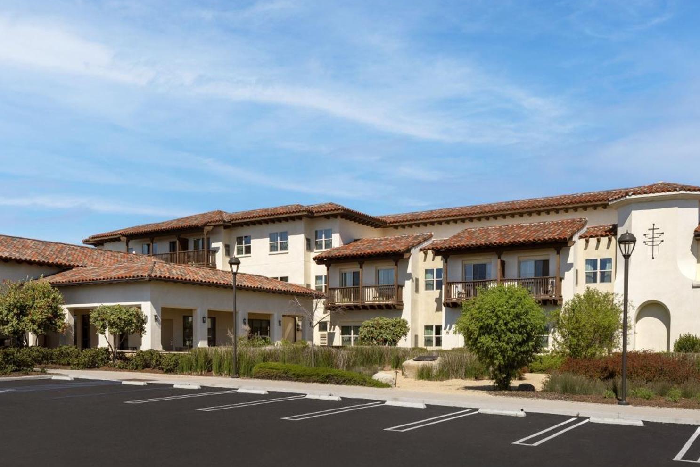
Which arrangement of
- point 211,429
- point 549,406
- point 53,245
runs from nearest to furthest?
point 211,429 < point 549,406 < point 53,245

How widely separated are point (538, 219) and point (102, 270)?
24785mm

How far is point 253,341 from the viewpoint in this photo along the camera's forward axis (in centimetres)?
3570

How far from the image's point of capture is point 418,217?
47180mm

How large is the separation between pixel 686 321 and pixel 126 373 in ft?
84.3

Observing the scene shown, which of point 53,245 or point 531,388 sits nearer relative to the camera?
point 531,388

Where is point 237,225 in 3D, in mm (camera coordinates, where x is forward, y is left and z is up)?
(49500, 7787, 536)

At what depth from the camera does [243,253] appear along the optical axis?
49388 mm

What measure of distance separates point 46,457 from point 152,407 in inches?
275

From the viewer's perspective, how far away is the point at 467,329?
23083mm

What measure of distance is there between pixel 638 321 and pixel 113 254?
30891 mm

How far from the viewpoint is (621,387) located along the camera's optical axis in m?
19.7

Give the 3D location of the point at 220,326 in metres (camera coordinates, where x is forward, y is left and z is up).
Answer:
(43.32, 7.84, -5.62)

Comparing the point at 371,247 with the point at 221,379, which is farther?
the point at 371,247

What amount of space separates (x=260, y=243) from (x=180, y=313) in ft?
27.9

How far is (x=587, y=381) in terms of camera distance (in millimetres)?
22296

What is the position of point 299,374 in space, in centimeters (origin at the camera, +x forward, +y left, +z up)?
(2580, 182, -510)

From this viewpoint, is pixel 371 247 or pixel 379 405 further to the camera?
pixel 371 247

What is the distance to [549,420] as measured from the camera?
1642 centimetres

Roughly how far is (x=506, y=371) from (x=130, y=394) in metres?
11.8

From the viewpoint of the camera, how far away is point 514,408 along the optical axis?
710 inches

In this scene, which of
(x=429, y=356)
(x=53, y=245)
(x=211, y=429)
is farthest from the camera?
(x=53, y=245)

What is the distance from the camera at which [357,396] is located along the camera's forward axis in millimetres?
20752
